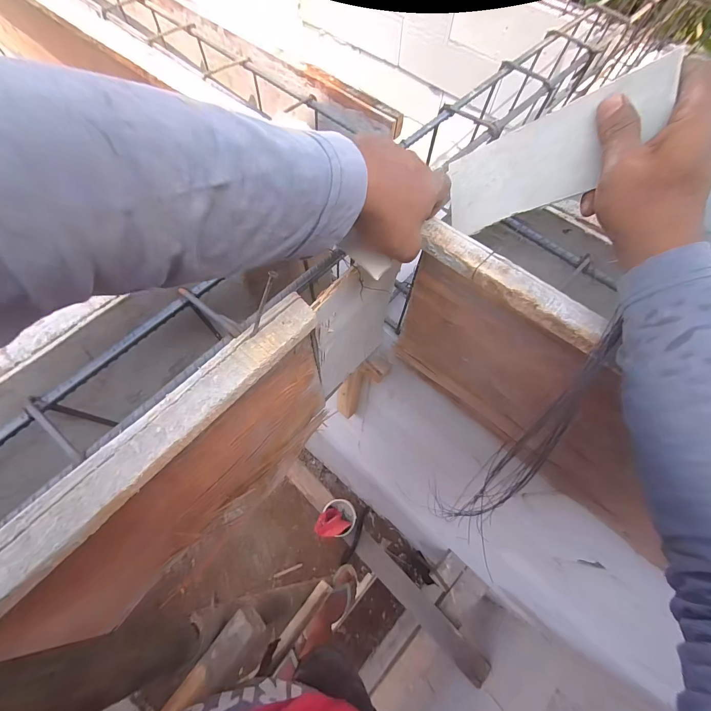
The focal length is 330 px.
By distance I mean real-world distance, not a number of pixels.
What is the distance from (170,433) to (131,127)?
19.9 centimetres

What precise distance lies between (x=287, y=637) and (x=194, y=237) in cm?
100.9

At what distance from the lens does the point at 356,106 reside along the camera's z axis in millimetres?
470

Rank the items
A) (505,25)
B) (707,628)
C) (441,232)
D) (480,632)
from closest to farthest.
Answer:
(707,628) → (441,232) → (505,25) → (480,632)

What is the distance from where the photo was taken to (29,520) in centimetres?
21.8

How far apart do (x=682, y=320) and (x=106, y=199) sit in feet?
1.09

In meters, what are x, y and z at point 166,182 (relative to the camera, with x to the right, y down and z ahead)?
(-0.074, -0.068, 0.128)

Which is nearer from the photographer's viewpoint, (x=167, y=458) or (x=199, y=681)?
(x=167, y=458)

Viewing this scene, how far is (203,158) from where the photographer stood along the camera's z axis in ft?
0.44

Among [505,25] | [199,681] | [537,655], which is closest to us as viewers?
[199,681]

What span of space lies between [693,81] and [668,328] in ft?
0.58

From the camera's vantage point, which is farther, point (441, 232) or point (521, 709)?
point (521, 709)

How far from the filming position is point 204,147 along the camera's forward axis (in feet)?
0.44

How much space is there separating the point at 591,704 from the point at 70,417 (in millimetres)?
1931

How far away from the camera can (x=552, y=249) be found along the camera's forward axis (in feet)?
1.24

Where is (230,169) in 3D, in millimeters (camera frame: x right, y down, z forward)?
(-56, -83, 145)

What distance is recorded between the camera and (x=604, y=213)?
0.850 ft

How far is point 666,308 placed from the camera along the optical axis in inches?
9.12

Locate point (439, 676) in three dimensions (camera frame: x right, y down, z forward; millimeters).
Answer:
(453, 1738, 1762)

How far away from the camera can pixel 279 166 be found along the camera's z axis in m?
0.16

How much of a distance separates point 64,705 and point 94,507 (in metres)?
0.14

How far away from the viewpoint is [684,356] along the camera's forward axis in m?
0.22

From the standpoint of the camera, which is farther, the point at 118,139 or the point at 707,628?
the point at 707,628
